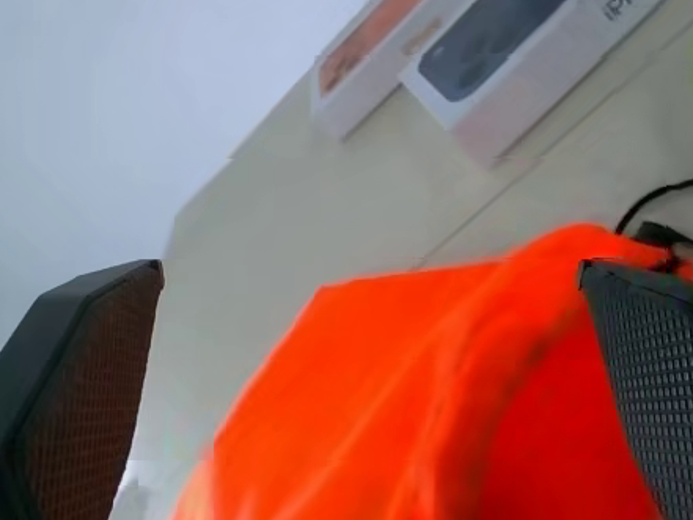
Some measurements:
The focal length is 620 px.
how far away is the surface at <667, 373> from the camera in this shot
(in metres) Roughly 0.081 metres.
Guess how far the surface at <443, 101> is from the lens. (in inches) Approximately 11.2 inches.
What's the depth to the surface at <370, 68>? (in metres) Maybe 0.406 metres.
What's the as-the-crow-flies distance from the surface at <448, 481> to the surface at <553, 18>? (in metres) They're about 0.204 metres apart.
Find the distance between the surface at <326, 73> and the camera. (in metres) The camera is 0.458 metres from the surface at <326, 73>.
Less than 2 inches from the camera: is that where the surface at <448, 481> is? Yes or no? no
